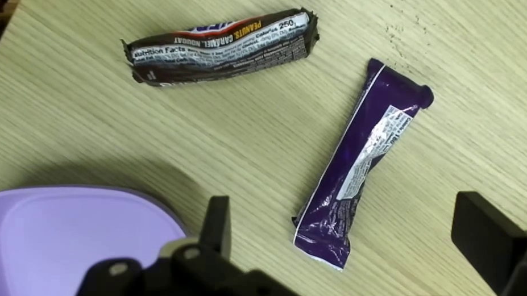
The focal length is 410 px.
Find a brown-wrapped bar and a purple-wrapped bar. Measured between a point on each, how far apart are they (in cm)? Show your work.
Brown-wrapped bar: pixel (220, 49), depth ≈ 26.6 cm
Purple-wrapped bar: pixel (351, 174), depth ≈ 27.6 cm
Offset across the image ≈ 11.8 cm
Depth offset = 27.6 − 26.6 = 1.0 cm
Straight-line distance = √(offset across the image² + depth offset²) = √(11.8² + 1.0²) = 11.8 cm
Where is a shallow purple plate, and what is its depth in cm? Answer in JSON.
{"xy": [61, 259], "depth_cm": 34.0}
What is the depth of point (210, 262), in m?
0.108
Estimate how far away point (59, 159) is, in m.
0.315
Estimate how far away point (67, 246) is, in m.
0.336
